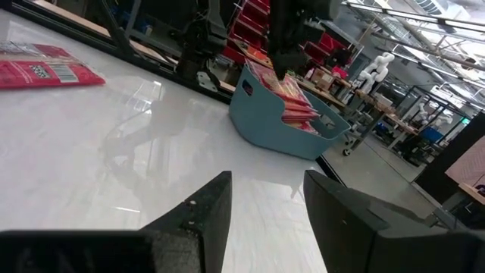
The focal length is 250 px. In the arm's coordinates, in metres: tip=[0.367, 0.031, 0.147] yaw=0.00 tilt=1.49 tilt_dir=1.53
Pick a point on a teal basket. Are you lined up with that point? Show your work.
Teal basket: at (256, 109)
Spot straight below the gripper: below the picture
Offset right in the picture: about 0.054 m
Offset up in the picture: about 0.366 m
Picture right, in the arm's axes = (cos(yaw), sin(yaw)) = (cos(0.00), sin(0.00)) = (1.000, 0.000)
Picture up, in the arm's axes = (-sin(yaw), cos(yaw)) = (0.000, 1.000)
Move = offset right * picture right + offset up * picture up = 0.054 * (1.000, 0.000) + 0.366 * (0.000, 1.000) = (0.054, 0.366) m
Goal = tip + move = (0.367, 0.031) + (0.054, 0.366) = (0.421, 0.397) m
Distance to move = sqrt(0.054^2 + 0.366^2) = 0.370 m
Lined up (within 0.02 m)? 0.370 >= 0.02, so no
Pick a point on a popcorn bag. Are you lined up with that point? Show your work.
Popcorn bag: at (38, 65)
Spot straight below the gripper: below the picture
Offset right in the picture: about -0.265 m
Offset up in the picture: about 0.249 m
Picture right, in the arm's axes = (cos(yaw), sin(yaw)) = (cos(0.00), sin(0.00)) = (1.000, 0.000)
Picture up, in the arm's axes = (-sin(yaw), cos(yaw)) = (0.000, 1.000)
Move = offset right * picture right + offset up * picture up = -0.265 * (1.000, 0.000) + 0.249 * (0.000, 1.000) = (-0.265, 0.249) m
Goal = tip + move = (0.367, 0.031) + (-0.265, 0.249) = (0.102, 0.280) m
Distance to move = sqrt((-0.265)^2 + 0.249^2) = 0.364 m
Lined up (within 0.02 m)? 0.364 >= 0.02, so no
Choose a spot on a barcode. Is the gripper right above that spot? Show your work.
Barcode: at (66, 76)
Spot straight below the gripper: below the picture
Offset right in the picture: about -0.237 m
Offset up in the picture: about 0.264 m
Picture right, in the arm's axes = (cos(yaw), sin(yaw)) = (cos(0.00), sin(0.00)) = (1.000, 0.000)
Picture up, in the arm's axes = (-sin(yaw), cos(yaw)) = (0.000, 1.000)
Move = offset right * picture right + offset up * picture up = -0.237 * (1.000, 0.000) + 0.264 * (0.000, 1.000) = (-0.237, 0.264) m
Goal = tip + move = (0.367, 0.031) + (-0.237, 0.264) = (0.130, 0.295) m
Distance to move = sqrt((-0.237)^2 + 0.264^2) = 0.355 m
Lined up (within 0.02 m)? 0.355 >= 0.02, so no
